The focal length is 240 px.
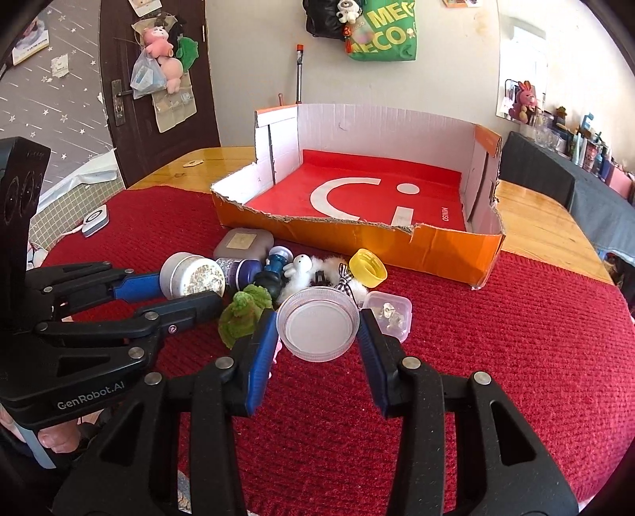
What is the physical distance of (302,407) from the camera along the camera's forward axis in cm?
11.9

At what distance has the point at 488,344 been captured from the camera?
135 millimetres

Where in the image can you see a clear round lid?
(317, 327)

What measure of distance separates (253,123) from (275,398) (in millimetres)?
1633

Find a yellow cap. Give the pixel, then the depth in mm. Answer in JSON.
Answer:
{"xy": [369, 274], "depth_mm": 176}

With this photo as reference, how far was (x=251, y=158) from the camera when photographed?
481mm

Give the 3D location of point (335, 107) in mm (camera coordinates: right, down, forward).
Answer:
(31, -221, 325)

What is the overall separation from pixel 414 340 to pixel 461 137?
283mm

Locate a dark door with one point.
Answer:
(119,43)

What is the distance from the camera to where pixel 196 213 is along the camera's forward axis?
0.298 meters

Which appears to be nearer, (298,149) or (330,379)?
(330,379)

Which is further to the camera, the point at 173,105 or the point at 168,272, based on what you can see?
the point at 173,105

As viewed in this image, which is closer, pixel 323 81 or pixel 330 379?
pixel 330 379

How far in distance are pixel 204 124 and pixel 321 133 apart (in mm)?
1469

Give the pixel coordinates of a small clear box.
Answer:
(391, 317)

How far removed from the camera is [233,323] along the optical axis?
0.141 m

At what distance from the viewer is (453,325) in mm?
153

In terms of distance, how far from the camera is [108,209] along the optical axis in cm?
36.2

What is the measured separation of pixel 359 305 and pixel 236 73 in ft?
5.451

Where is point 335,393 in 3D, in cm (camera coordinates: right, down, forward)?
(1.2, 8.1, 12.5)

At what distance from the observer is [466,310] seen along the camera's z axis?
0.161 m

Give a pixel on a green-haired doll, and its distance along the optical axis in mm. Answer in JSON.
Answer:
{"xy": [244, 313], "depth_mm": 144}
